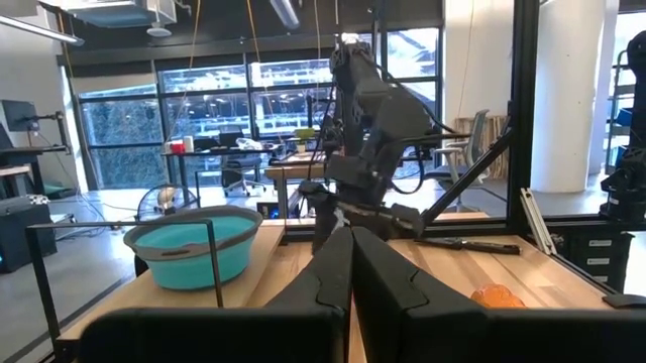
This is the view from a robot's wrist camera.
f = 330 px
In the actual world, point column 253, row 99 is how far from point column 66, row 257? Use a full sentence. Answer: The segment joining point column 253, row 99 and point column 66, row 257 has a length of 2.74 meters.
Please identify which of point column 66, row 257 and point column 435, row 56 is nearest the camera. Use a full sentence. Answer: Looking at point column 66, row 257 and point column 435, row 56, the camera sits closer to point column 66, row 257.
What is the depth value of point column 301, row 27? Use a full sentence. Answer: Point column 301, row 27 appears at a camera distance of 4.24 meters.
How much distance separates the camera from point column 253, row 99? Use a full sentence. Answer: In this image, the depth of point column 253, row 99 is roughly 4.43 meters.
